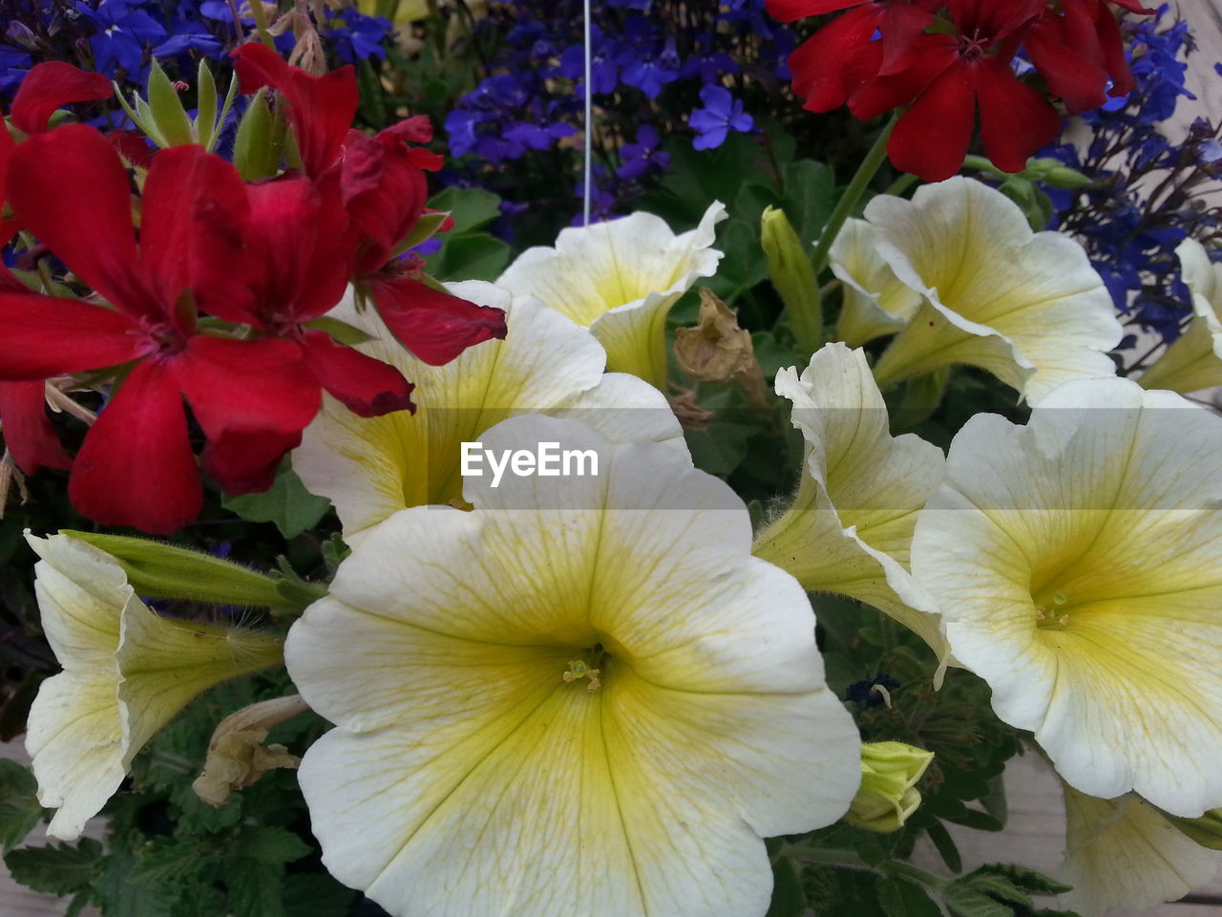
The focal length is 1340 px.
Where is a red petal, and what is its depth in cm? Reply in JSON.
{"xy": [82, 210], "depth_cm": 14.8}
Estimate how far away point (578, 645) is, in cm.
17.6
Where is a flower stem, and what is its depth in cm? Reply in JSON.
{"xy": [852, 195], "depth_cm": 24.0}
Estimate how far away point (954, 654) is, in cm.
16.2
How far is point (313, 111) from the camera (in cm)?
16.0
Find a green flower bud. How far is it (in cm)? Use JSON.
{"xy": [183, 571], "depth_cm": 17.7}
